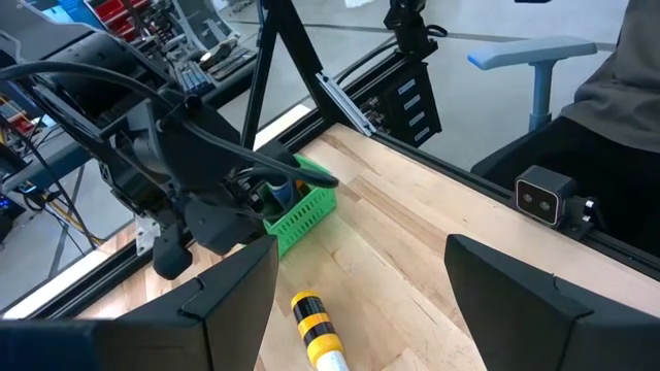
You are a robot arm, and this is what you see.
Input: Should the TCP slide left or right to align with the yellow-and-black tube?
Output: left
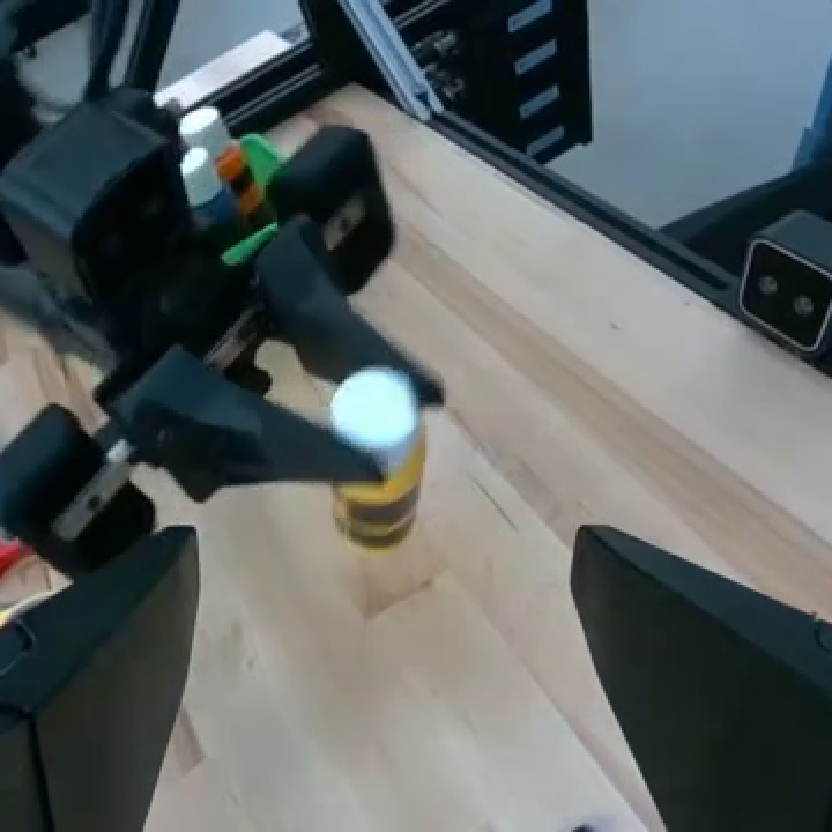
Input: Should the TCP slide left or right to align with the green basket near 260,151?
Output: left
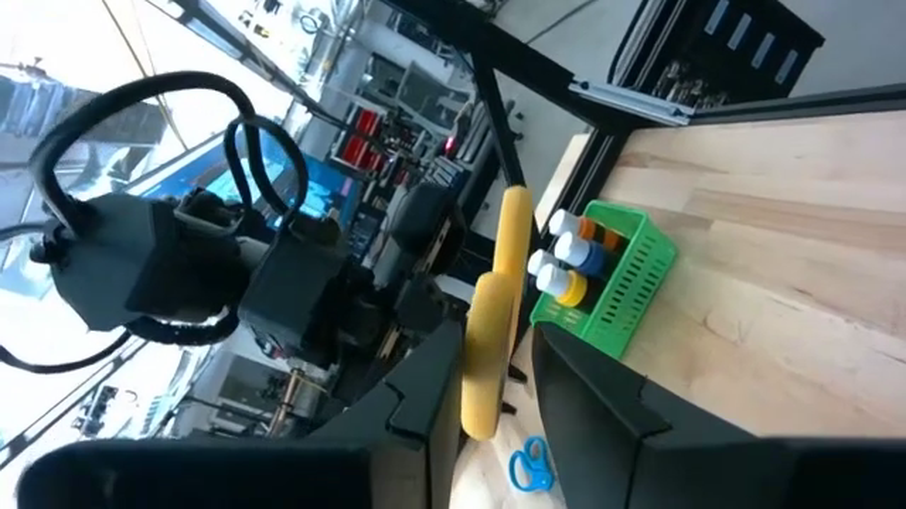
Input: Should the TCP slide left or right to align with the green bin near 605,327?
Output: right
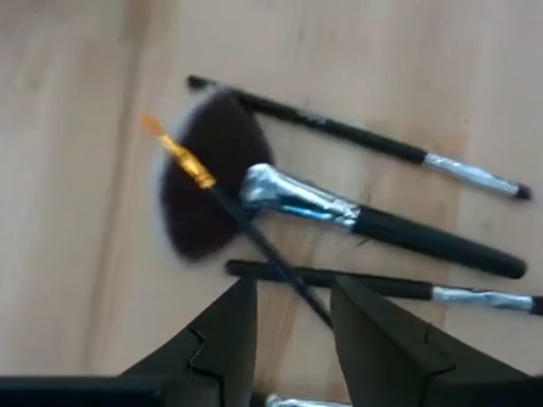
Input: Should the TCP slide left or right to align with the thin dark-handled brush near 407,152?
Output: right
